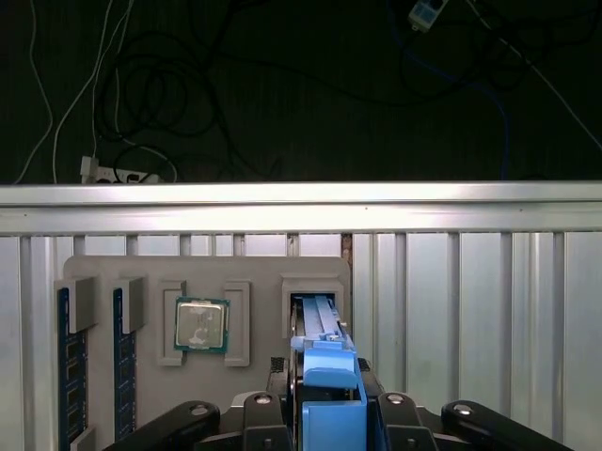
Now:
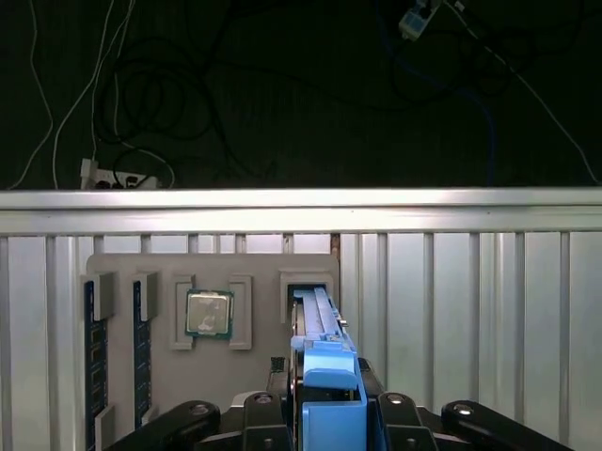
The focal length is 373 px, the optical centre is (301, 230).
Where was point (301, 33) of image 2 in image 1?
[307, 25]
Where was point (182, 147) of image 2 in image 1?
[184, 145]
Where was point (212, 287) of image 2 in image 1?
[204, 295]
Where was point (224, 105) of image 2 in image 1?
[227, 101]
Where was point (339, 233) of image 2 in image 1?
[351, 233]
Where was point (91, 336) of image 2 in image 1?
[66, 351]
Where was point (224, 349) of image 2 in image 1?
[218, 366]
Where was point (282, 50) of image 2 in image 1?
[287, 43]
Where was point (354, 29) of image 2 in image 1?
[362, 21]
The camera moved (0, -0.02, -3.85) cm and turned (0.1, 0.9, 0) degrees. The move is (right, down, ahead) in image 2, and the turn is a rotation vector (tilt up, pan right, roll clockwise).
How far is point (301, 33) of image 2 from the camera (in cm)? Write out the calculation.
In image 1: (307, 25)
Lens distortion: small
Corrected for the turn = (307, 25) rotated by (-0.1, -0.9, 0) degrees = (301, 26)
Disparity in y = 26 - 33 = -7 px, too small to triangulate
Depth ≈ 112.9 cm
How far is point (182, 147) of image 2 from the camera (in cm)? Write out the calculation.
In image 1: (184, 145)
Lens distortion: small
Corrected for the turn = (184, 145) rotated by (-0.1, -0.9, 0) degrees = (178, 145)
Disparity in x = 178 - 182 = -4 px, too small to triangulate
Depth ≈ 113.8 cm
